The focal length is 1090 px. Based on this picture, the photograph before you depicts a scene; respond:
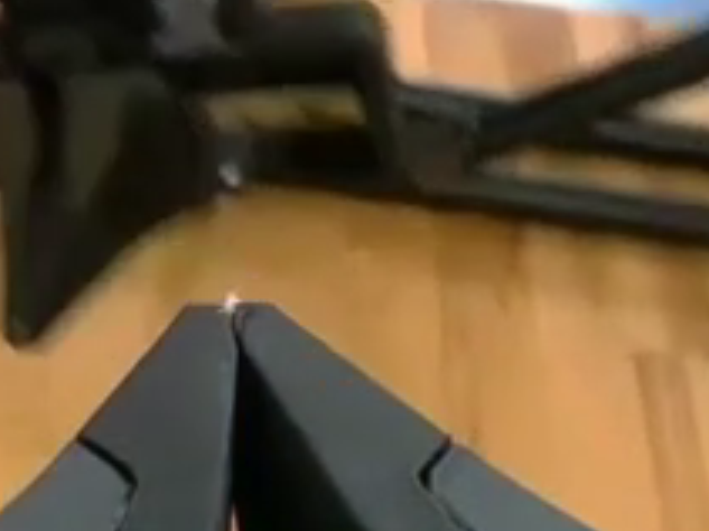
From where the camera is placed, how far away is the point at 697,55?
1.669 feet

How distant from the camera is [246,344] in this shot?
95 millimetres

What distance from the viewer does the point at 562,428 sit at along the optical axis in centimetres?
54.3

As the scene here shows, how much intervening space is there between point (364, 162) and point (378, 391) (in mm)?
249

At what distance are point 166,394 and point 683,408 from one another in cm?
51.5

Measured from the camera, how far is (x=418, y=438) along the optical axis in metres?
0.079

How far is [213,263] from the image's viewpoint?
544mm

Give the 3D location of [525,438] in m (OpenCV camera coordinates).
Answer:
(0.074, 0.078, 0.535)

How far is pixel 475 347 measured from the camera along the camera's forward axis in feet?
1.823

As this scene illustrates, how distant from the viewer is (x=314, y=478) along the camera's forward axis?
0.075m

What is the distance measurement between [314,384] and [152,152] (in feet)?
0.762

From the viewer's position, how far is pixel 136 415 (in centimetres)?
7.8

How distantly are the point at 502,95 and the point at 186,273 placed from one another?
220 millimetres

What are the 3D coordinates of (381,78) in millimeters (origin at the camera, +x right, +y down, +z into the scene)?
(6, -52, 307)

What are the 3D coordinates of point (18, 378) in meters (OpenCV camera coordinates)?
(-0.152, 0.052, 0.481)

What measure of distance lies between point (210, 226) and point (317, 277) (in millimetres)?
60

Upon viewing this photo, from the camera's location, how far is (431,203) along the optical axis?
597mm

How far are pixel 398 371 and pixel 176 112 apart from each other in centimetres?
25.5
